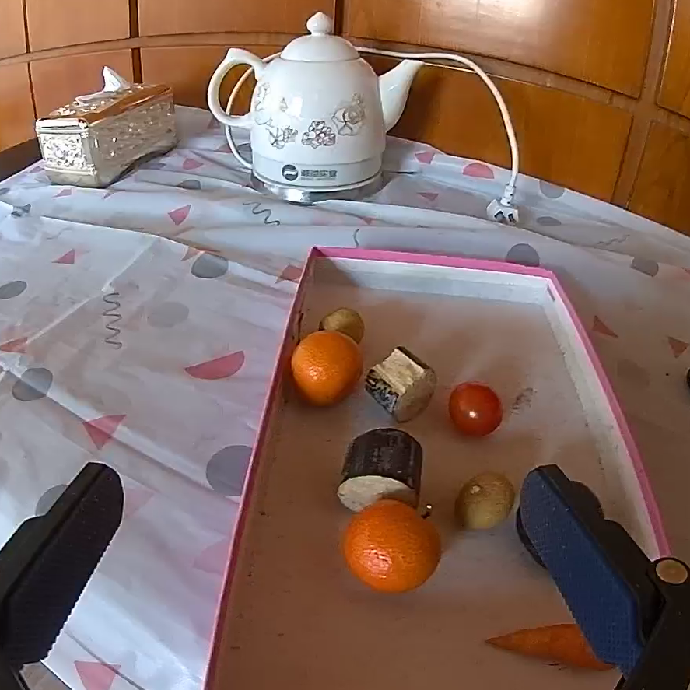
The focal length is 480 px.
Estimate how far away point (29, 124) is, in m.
0.91
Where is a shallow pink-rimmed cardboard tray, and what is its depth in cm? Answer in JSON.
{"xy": [305, 642], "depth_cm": 16.0}
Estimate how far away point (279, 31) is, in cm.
56.4
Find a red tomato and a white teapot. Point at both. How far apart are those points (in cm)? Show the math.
Red tomato: pixel (473, 403), depth ≈ 23.7 cm
White teapot: pixel (317, 122), depth ≈ 43.6 cm
Gap across the image ≈ 25.1 cm
Depth gap = 43.6 − 23.7 = 19.9 cm
Total distance = √(gap across the image² + depth gap²) = √(25.1² + 19.9²) = 32.0 cm
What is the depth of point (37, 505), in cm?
20.1
